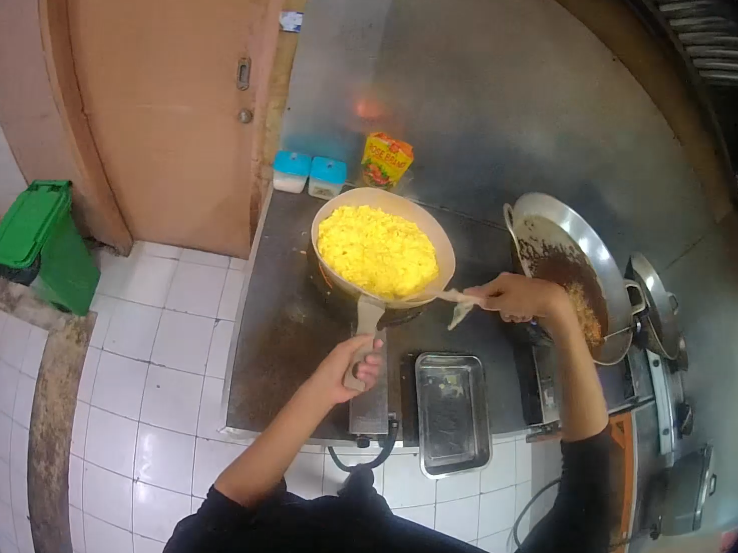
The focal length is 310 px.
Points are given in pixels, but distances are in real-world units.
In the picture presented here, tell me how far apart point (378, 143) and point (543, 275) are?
22.82 inches

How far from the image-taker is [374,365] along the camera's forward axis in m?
0.442

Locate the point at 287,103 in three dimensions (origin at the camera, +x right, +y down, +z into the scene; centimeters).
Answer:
(-21.6, -48.4, 73.4)

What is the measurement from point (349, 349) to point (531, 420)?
73.3 centimetres

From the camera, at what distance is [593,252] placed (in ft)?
2.684

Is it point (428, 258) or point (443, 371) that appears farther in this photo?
point (443, 371)

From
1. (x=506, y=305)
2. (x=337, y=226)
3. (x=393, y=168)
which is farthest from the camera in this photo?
(x=393, y=168)

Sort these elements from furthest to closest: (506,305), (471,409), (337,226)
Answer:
(471,409) → (337,226) → (506,305)

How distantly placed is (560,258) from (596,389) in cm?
64.0

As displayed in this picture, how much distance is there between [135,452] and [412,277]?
4.771ft

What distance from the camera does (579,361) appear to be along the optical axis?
281 mm

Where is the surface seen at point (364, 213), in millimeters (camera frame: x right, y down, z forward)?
(-10, -145, 700)

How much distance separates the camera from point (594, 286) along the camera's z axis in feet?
2.724

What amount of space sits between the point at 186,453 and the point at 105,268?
114.6 cm

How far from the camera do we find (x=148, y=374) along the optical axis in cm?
116.0

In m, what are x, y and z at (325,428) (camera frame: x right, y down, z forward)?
(-0.090, 0.338, 0.617)

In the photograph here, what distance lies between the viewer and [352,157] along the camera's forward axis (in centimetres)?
88.7

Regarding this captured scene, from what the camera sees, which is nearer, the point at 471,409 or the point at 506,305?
the point at 506,305

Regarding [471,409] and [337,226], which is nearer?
[337,226]

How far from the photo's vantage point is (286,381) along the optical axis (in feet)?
2.044

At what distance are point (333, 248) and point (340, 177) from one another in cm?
36.6

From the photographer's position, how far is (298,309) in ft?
2.353

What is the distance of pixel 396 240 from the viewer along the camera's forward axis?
0.684 metres
